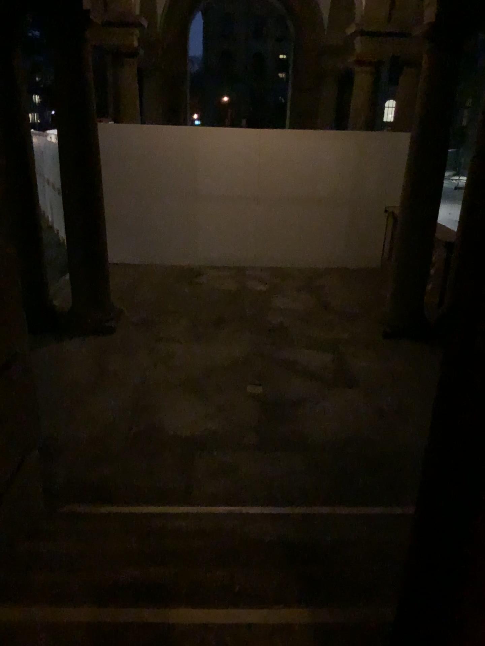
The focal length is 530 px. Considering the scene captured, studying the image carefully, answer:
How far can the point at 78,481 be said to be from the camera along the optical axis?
11.4ft

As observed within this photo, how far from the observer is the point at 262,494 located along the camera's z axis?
3.41m

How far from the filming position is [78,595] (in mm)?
1906

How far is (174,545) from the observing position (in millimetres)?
2475

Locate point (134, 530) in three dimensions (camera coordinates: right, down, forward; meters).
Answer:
(-0.54, 1.08, 2.70)

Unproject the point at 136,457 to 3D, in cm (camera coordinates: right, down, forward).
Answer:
(-75, 100, 381)

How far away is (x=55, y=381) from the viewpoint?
4836 millimetres

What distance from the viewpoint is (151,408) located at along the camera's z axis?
444cm

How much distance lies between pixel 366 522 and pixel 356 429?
4.37 feet

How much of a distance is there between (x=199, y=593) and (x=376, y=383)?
3355 mm

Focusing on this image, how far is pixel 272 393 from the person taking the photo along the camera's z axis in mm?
4738

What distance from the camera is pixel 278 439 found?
4086mm

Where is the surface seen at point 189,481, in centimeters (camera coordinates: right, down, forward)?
(-34, 110, 354)

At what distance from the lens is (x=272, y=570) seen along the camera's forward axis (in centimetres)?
217
